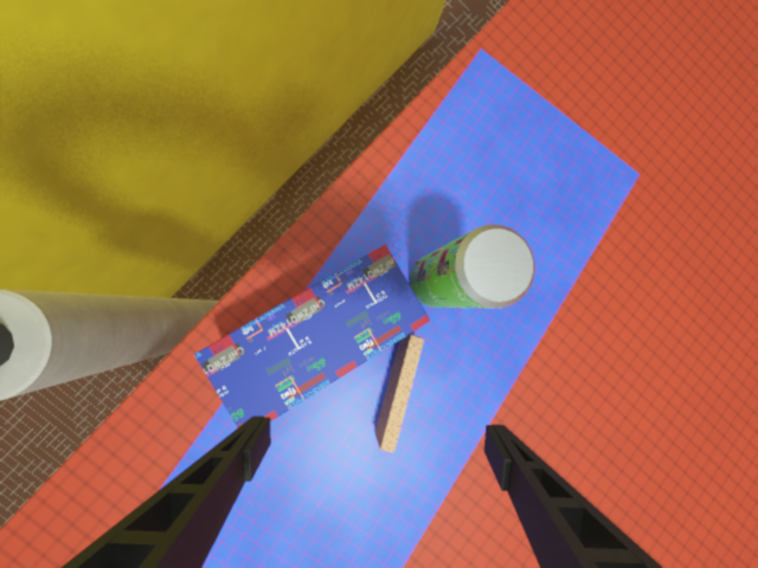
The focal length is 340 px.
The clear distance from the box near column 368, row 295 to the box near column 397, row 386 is 0.6 centimeters.
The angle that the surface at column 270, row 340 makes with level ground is 0°.
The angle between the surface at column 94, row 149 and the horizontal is 90°.
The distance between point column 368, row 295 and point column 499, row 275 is 10.0 centimeters.
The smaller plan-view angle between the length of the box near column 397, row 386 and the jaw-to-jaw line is 76°.
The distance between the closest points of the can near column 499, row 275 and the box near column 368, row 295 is 1.3 centimeters.
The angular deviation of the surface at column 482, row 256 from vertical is 90°.
